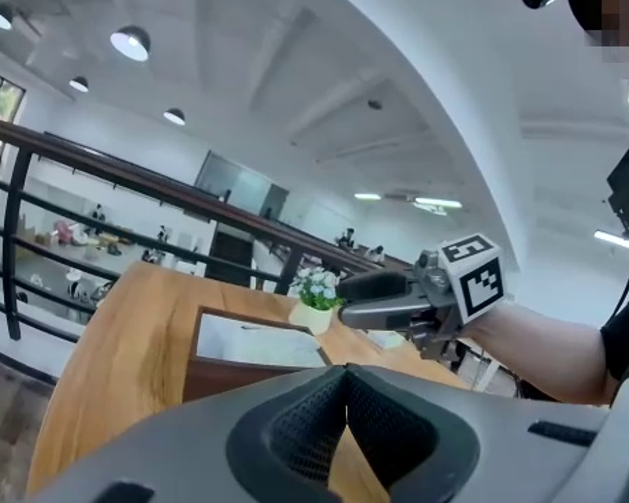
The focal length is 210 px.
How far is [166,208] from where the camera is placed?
17.038 feet

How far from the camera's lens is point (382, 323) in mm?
217

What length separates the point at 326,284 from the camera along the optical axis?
58.0 cm

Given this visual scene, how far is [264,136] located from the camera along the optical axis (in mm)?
5462

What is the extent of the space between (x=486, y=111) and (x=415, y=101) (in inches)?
42.31

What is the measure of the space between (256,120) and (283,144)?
1004 mm

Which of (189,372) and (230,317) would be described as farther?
(230,317)

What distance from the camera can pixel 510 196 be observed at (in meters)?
2.069

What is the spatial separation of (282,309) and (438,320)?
0.537 m

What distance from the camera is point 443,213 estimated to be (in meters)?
4.667

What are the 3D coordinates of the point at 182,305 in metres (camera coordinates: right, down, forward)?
(-0.314, 0.124, 0.444)

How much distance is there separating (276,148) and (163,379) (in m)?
6.473

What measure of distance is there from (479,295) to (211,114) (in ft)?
21.430

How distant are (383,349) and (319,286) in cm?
36.3

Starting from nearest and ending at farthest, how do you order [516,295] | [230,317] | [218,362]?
[218,362] < [230,317] < [516,295]

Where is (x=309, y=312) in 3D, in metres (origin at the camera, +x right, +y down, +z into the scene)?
(-0.015, 0.172, 0.570)

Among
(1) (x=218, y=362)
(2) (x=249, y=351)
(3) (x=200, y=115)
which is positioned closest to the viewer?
(1) (x=218, y=362)

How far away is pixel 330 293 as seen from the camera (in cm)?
56.8

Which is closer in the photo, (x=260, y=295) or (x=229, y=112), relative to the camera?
(x=260, y=295)

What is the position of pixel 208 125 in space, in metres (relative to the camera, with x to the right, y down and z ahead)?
(-2.898, -3.398, 4.887)

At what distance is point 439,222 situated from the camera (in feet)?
16.446

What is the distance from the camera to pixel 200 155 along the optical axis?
5.439 metres

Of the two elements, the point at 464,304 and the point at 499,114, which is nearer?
the point at 464,304
